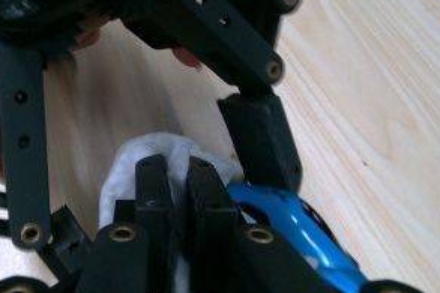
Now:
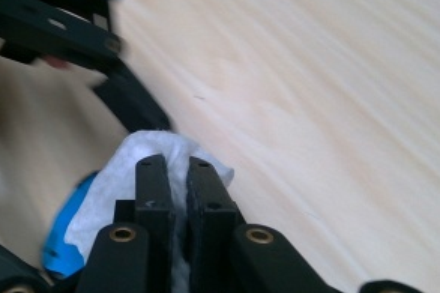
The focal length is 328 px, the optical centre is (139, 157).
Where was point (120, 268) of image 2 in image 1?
on the gripper
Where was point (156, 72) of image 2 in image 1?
[315, 120]
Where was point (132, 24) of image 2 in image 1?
[290, 55]
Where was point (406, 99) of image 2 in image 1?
out of view
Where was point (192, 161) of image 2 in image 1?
on the gripper
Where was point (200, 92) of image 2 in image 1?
[366, 157]
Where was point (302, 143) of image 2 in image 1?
out of view
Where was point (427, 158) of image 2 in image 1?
out of view
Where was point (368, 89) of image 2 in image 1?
out of view
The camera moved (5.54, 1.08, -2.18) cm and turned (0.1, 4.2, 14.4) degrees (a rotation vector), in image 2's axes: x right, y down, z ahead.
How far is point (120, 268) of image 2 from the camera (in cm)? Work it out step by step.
Match in image 1: it moves with the camera, so can't triangulate
Depth: about 5.6 cm
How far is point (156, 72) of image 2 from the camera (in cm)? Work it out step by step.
Match in image 1: (315, 120)
Lens distortion: small
Without the rotation = (315, 120) rotated by (-0.1, -4.2, -14.4) degrees = (271, 84)
Shift in x = 271 - 156 = 115 px
Pixels from centre = 271 - 139 = 132 px
Depth = (focal length * move right - pixels from centre * move ahead) / shift = (328 * 5.54 - 132 * (-2.18)) / 115 = (1817.12 - (-287.76)) / 115 = 2104.88 / 115 = 18.3 cm
